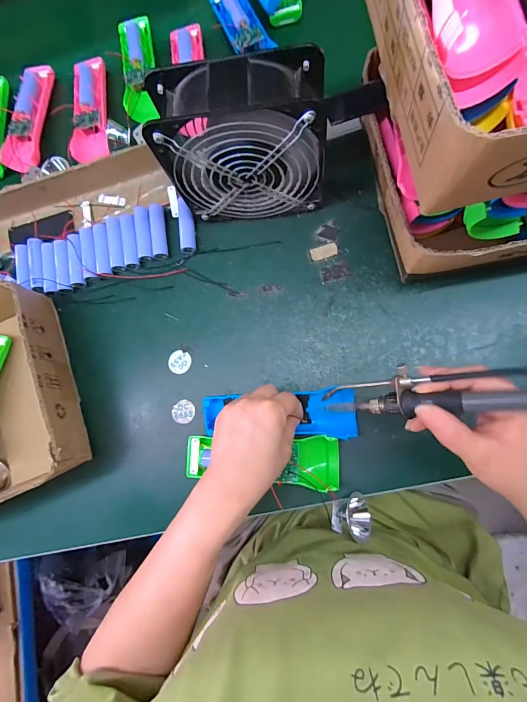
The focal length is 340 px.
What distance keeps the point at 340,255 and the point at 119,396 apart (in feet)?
1.003

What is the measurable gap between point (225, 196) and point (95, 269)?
0.187m

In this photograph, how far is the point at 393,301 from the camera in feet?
1.202

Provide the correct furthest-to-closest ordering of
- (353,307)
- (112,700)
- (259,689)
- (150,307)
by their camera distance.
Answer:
(150,307) → (353,307) → (112,700) → (259,689)

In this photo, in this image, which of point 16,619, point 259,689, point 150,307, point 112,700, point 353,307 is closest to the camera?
point 259,689

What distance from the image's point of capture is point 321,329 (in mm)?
376

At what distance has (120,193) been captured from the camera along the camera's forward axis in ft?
1.423

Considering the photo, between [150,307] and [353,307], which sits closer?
[353,307]

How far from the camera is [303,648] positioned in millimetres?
188

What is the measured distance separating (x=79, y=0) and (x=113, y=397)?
724 millimetres

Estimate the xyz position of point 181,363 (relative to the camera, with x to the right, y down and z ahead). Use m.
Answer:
(-0.095, 0.014, 0.396)

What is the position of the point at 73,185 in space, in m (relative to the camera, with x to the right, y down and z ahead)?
(-0.236, -0.206, 0.425)

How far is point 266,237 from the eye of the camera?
1.309 ft

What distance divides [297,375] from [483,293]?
209mm

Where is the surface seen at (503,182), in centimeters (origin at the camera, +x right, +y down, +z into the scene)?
(14.5, -10.3, 20.8)

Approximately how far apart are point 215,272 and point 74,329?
0.639 feet

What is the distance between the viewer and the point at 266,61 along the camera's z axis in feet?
0.880

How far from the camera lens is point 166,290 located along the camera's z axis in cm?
41.1

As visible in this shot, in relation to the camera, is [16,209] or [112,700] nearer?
[112,700]

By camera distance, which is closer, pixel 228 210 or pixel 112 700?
pixel 112 700

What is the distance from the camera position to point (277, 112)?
10.28 inches

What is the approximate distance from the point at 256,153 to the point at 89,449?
1.169 ft

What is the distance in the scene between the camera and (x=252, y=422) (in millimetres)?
277
